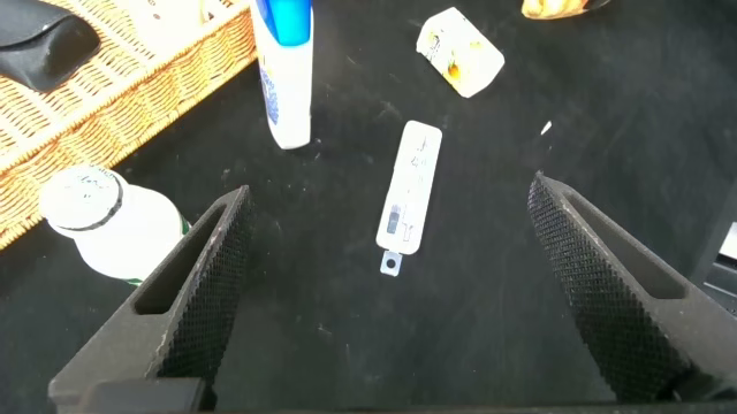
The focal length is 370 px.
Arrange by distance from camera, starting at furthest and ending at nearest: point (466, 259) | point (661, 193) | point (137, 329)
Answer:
point (661, 193) > point (466, 259) > point (137, 329)

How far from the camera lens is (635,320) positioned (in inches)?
2.97

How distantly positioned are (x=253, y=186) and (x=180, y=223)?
10.9cm

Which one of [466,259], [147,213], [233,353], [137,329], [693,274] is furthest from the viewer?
[693,274]

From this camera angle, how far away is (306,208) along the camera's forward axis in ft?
1.034

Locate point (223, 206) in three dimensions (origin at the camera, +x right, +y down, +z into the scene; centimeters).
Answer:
(-3.9, 0.0, 10.6)

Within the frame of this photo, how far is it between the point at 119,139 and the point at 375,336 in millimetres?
256

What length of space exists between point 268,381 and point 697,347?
25.3 cm

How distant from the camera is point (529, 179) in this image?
14.06 inches

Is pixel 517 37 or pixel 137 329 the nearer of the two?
pixel 137 329

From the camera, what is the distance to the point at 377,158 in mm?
342

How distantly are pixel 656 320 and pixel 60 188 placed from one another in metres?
0.205

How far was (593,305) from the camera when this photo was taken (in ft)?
0.292

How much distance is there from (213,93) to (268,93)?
100 mm

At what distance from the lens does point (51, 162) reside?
0.852 feet

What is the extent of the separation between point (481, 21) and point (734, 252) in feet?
1.162

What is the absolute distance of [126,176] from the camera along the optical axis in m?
0.306

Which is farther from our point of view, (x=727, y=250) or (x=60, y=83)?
(x=727, y=250)

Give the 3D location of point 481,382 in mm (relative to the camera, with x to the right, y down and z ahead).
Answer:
(91, 134, 280)

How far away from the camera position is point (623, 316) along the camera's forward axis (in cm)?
7.9

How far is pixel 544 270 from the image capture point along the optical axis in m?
0.323

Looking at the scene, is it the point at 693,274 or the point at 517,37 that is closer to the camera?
the point at 693,274

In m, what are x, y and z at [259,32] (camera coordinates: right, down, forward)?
(-0.063, -0.107, 0.229)
